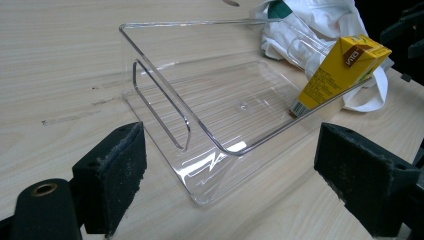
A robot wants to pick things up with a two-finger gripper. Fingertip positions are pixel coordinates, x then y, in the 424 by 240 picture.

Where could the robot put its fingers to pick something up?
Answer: [[100, 76], [167, 73]]

